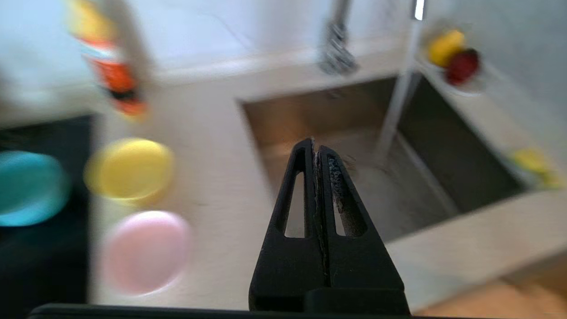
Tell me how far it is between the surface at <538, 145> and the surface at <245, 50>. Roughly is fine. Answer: 68 cm
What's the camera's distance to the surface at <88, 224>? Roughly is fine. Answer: 48 cm
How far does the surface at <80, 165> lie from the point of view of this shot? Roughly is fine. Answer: 54 cm
